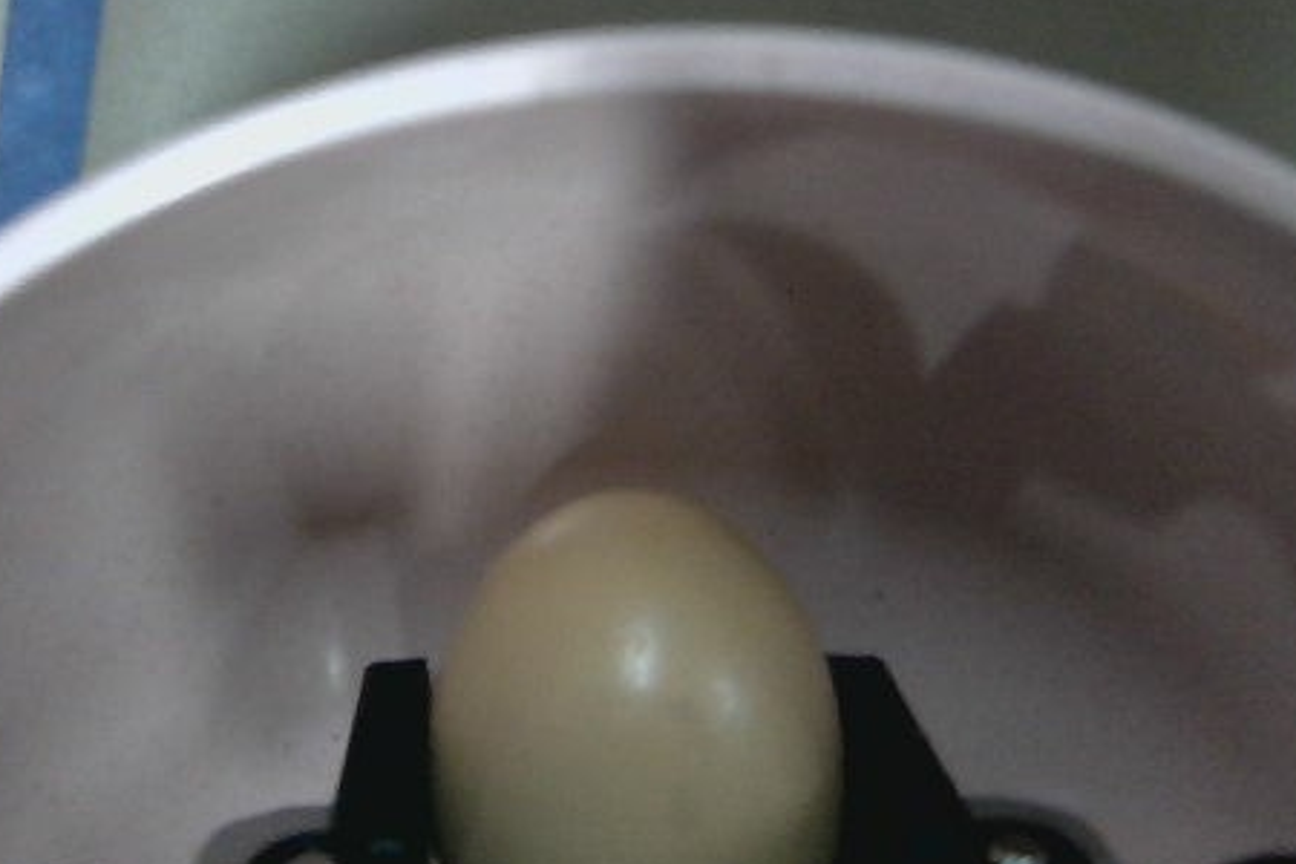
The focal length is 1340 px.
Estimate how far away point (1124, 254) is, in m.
0.093
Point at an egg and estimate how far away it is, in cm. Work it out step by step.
Location: (635, 704)
Endpoints: (433, 720), (836, 720)
Size in pixels = 836 - 433 = 403 px
True size: about 3.8 cm
Depth = focal length * true size / size in pixels = 1340 * 3.8 / 403 = 12.6 cm
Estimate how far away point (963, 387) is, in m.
0.135
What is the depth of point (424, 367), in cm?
14.0
